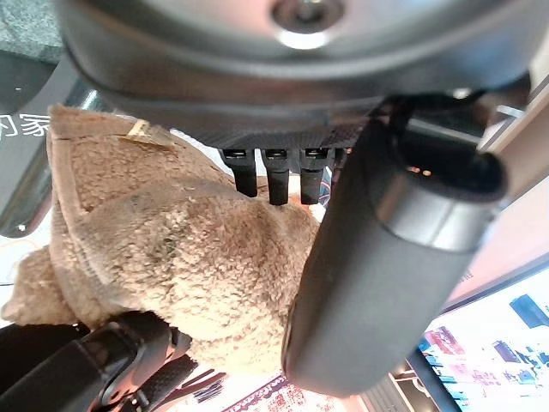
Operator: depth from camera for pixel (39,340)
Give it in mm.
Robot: It's 103 millimeters away.
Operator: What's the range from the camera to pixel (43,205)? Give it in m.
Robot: 0.303 meters.
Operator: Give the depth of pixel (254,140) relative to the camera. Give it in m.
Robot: 0.075 meters, roughly.
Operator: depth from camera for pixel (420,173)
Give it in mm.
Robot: 47 millimeters or so.
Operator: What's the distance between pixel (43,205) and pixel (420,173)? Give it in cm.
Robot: Best guess: 40.5 centimeters.
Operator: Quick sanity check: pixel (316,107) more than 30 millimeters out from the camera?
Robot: yes
